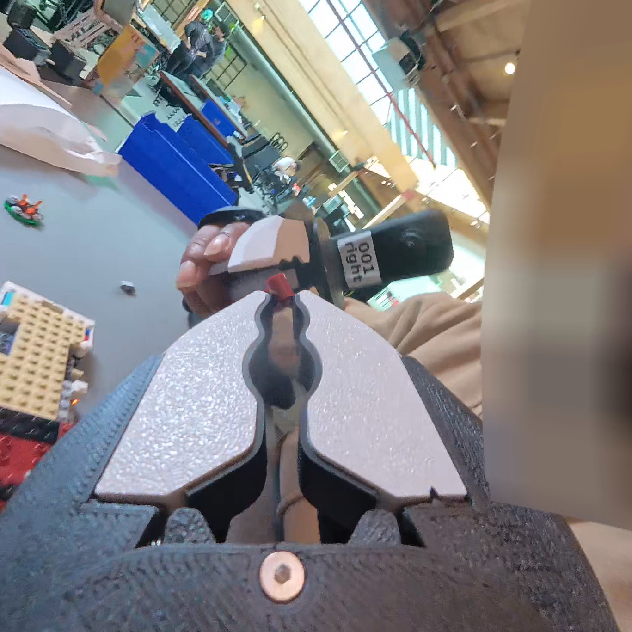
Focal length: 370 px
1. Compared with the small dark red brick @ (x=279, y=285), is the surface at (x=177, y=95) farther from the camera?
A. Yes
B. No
A
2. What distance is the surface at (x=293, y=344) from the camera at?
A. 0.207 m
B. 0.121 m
A
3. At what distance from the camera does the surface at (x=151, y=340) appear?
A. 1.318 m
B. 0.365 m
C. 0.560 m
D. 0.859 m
B
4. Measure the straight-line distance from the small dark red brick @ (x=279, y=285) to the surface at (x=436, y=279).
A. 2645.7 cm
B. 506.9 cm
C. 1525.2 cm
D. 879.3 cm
B
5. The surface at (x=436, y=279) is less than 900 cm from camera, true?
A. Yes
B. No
A
